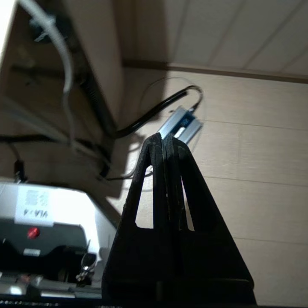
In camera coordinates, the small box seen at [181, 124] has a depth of 99.0 cm.
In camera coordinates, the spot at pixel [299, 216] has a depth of 99.3 cm.
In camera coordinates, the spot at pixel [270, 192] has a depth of 100.3 cm.
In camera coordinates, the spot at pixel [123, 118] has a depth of 101.5 cm.
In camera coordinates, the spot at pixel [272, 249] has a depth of 97.9 cm.
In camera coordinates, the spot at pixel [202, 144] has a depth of 101.9 cm.
